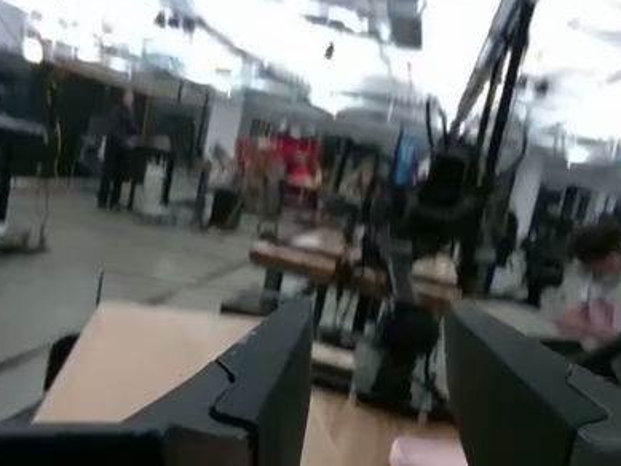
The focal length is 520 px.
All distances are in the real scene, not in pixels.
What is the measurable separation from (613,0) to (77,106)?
5.239 metres

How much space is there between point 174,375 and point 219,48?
18.683 feet

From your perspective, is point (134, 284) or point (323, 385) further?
point (134, 284)

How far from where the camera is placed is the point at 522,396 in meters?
0.065

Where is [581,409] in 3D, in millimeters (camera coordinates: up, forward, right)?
(-21, 59, 32)

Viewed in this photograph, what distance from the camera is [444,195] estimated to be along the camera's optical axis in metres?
0.647

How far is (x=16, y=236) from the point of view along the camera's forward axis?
4.199 meters

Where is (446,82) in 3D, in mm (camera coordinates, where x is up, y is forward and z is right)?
(1529, 5174, 1381)

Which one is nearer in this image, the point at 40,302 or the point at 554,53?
the point at 40,302

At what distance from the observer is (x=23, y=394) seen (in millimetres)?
2263

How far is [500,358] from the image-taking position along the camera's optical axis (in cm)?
7.4

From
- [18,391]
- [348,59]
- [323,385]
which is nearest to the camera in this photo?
[323,385]

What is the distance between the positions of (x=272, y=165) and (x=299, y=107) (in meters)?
0.682

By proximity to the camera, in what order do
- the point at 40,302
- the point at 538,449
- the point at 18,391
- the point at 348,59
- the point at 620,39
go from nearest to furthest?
the point at 538,449 < the point at 18,391 < the point at 40,302 < the point at 620,39 < the point at 348,59

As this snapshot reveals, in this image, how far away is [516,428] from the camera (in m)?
0.068

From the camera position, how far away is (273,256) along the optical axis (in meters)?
1.923

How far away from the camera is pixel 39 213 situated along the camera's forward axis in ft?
17.549

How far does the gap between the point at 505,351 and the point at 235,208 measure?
5.850 m

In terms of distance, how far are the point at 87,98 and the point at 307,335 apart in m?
6.113

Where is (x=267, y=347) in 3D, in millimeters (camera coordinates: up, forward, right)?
(-18, 82, -7)

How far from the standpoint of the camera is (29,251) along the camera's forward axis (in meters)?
4.313

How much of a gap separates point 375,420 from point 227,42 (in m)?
5.504

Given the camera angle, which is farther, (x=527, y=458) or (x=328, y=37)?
(x=328, y=37)
